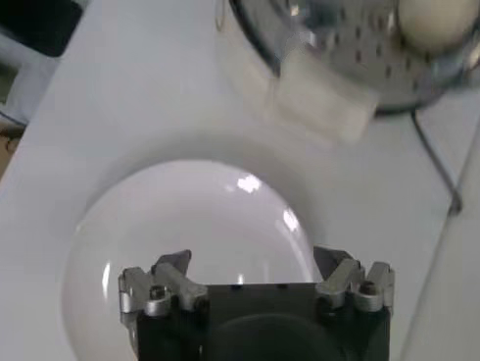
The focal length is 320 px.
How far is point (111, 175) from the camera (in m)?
0.413
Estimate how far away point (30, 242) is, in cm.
39.3
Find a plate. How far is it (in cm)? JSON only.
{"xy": [194, 226], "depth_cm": 42.4}
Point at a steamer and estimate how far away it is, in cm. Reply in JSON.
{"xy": [390, 59], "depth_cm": 32.6}
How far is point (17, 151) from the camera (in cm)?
39.5
